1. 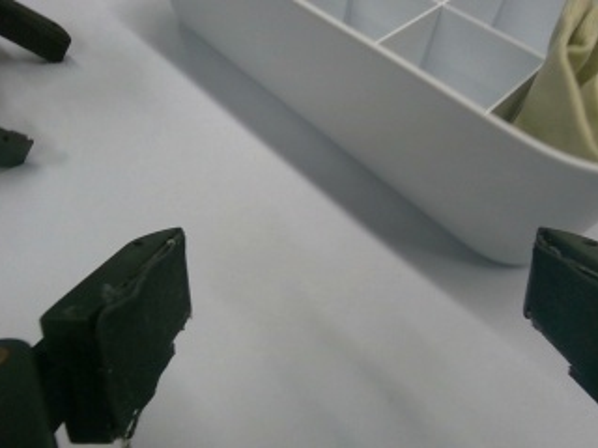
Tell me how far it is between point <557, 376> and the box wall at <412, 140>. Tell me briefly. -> Estimated: 0.115 m.
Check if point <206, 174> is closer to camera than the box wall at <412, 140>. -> No
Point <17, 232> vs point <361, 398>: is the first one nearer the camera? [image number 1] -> No
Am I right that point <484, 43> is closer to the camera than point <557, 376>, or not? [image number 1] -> No
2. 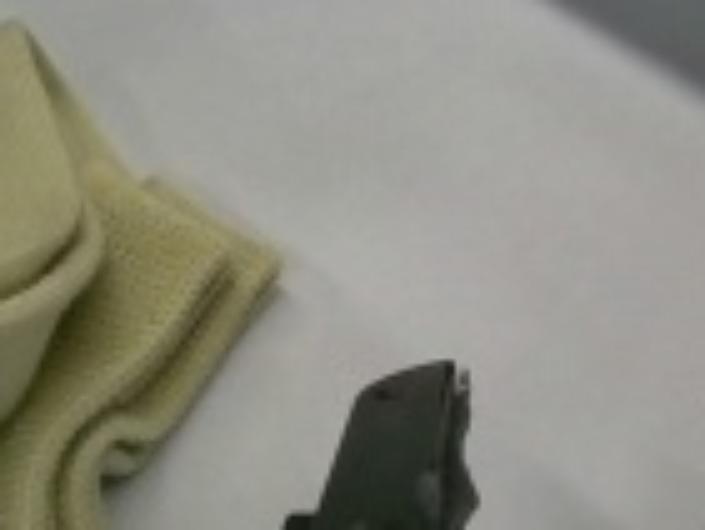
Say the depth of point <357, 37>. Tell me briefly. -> Maybe 0.189 m.
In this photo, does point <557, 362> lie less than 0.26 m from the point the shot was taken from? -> Yes
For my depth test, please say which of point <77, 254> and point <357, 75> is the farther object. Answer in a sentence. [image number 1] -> My answer is point <77, 254>.
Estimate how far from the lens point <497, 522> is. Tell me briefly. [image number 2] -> 0.133 m, roughly.
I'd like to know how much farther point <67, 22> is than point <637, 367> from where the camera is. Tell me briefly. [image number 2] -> by 0.061 m
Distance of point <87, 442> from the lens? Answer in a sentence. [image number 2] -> The depth is 0.140 m.
